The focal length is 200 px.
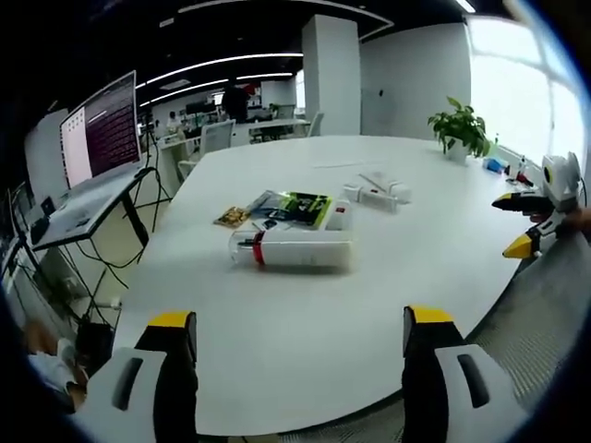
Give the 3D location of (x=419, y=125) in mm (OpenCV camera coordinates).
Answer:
(1850, -1484, 2357)

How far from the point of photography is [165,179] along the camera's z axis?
83.05 inches

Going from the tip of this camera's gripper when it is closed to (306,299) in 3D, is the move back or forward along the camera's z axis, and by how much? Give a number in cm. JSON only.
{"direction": "forward", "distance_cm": 9.7}

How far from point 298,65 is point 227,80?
2.204 metres

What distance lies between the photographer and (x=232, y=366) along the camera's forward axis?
0.149m

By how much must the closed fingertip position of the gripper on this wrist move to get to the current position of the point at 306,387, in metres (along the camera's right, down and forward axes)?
(0.008, 0.101, 0.009)

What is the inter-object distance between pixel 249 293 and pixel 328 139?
3.354 ft

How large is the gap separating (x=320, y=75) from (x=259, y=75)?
3347mm

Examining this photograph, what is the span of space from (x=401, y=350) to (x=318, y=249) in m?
0.160

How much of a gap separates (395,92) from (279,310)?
367.6 centimetres

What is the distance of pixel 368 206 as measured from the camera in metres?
0.398

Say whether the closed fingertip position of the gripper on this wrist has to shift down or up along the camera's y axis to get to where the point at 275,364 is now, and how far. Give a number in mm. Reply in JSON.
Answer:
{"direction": "down", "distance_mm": 89}

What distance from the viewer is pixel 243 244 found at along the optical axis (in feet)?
0.871

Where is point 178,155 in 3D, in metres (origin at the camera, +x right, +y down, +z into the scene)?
(-1.673, -0.916, 2.221)

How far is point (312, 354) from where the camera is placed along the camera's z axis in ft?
0.533

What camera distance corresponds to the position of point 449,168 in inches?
26.19

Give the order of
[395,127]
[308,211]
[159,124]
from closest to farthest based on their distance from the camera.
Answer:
[308,211] < [395,127] < [159,124]

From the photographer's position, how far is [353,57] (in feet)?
7.555

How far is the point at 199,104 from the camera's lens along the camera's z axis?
4.256 m

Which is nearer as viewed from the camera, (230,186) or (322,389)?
(322,389)

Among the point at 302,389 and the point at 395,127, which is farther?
the point at 395,127

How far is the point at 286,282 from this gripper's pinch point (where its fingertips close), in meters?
0.124

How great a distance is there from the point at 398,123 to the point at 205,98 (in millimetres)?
5047

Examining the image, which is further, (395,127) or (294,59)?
(294,59)

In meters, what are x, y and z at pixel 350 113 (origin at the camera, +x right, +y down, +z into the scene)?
(0.850, -1.823, 2.882)

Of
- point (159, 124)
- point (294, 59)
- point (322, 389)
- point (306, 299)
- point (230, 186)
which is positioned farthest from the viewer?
point (294, 59)

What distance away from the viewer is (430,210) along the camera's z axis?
0.373 meters
